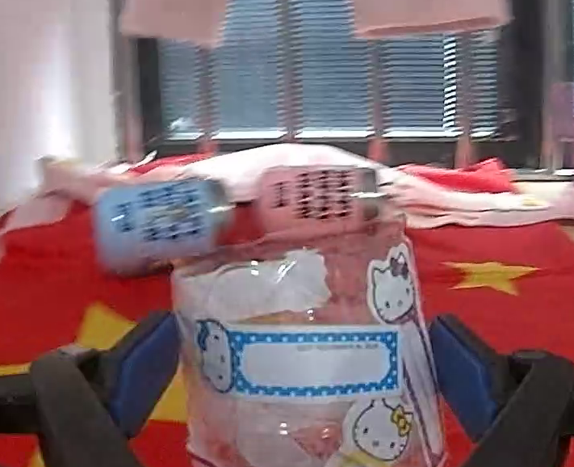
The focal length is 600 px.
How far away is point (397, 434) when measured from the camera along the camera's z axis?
4.69 inches

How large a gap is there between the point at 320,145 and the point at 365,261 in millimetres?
731

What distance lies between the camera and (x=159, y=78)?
98.0 cm

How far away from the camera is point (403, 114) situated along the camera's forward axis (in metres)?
0.899

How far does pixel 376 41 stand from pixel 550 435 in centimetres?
80.1

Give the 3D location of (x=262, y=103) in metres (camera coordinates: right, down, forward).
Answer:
(-0.038, -0.201, 0.918)

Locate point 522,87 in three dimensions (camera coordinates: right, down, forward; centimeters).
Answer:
(36.2, -21.9, 85.1)

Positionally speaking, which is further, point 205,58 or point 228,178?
point 205,58

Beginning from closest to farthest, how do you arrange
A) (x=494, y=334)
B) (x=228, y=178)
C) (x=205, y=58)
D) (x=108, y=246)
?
1. (x=494, y=334)
2. (x=108, y=246)
3. (x=228, y=178)
4. (x=205, y=58)

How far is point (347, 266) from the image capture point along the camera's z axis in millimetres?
123

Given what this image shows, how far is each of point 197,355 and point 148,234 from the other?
1.220 ft

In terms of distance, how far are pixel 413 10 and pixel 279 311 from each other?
677mm

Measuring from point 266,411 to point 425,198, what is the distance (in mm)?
597

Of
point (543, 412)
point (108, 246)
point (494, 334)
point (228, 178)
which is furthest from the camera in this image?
point (228, 178)

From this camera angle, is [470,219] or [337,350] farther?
[470,219]

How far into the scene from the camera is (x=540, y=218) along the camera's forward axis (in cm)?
62.3

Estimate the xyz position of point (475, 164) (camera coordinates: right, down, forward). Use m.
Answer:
(0.274, -0.098, 0.843)

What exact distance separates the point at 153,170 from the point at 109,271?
328 mm

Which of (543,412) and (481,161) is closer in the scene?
(543,412)

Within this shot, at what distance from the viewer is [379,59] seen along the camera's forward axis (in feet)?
2.689

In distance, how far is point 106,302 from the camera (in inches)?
18.12

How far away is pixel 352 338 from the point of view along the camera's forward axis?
0.388 ft

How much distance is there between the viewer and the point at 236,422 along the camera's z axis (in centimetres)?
12.0
